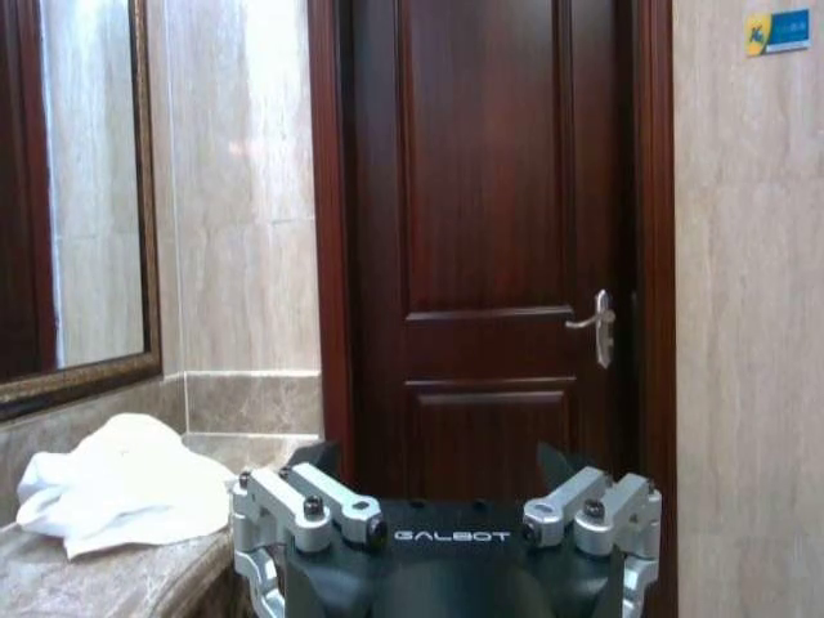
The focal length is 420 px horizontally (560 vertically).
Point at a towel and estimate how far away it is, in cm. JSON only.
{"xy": [116, 484], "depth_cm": 66.2}
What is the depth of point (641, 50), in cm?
94.8
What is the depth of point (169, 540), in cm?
64.1
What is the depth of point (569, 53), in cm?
106.5
